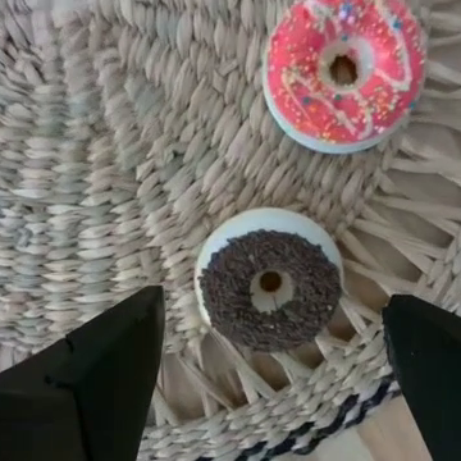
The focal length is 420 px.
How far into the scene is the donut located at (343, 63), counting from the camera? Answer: approximately 12.2 cm
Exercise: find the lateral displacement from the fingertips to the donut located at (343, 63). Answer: right by 2.0 cm
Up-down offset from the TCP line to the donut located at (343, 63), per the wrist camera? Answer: up by 6.1 cm
